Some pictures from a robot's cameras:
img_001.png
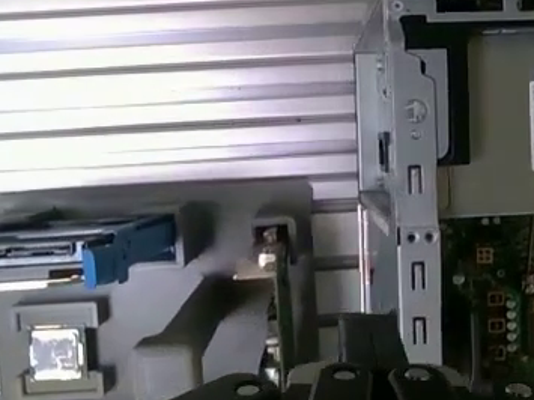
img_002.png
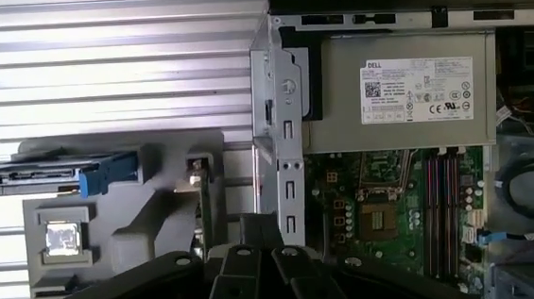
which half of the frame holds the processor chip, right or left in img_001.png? Left
